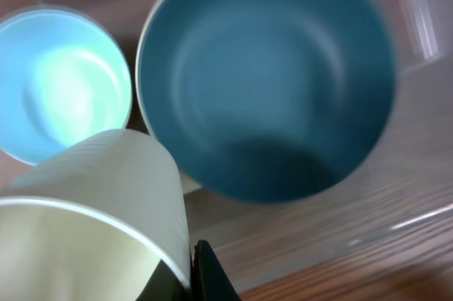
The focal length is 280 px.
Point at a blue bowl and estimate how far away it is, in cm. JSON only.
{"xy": [265, 71], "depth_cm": 26.7}
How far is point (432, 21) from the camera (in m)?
0.301
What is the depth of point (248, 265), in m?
0.303
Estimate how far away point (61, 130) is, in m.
0.259
